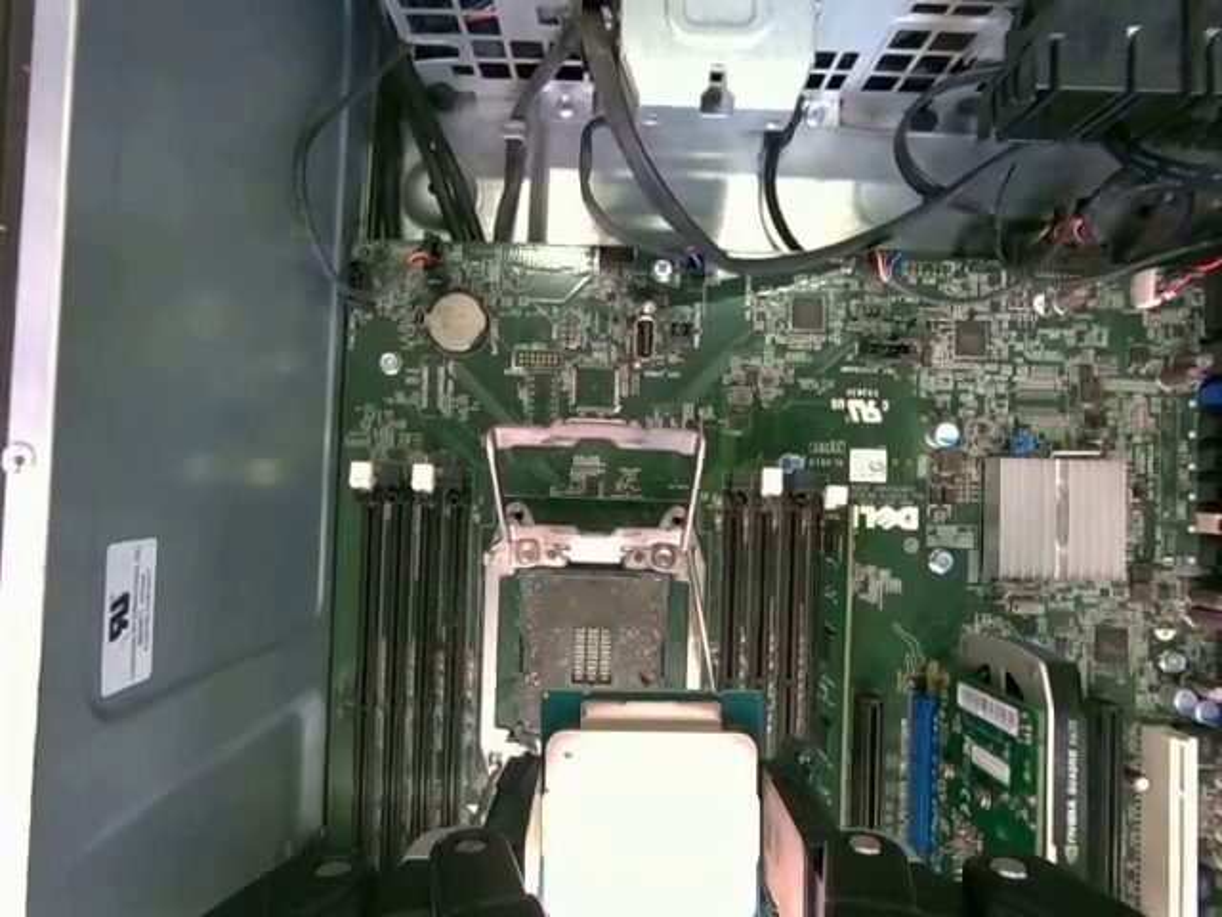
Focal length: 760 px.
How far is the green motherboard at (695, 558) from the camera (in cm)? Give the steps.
True size ≈ 29.6 cm
Endpoints: (337, 548), (1181, 572)
Size in the image = √((1181 - 337)² + (572 - 548)²) = 844 px
Depth = focal length × true size / size in the image = 760 × 29.6 / 844 = 26.7 cm
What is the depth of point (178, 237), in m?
0.16
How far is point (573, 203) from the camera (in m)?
0.28
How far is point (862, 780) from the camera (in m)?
0.26
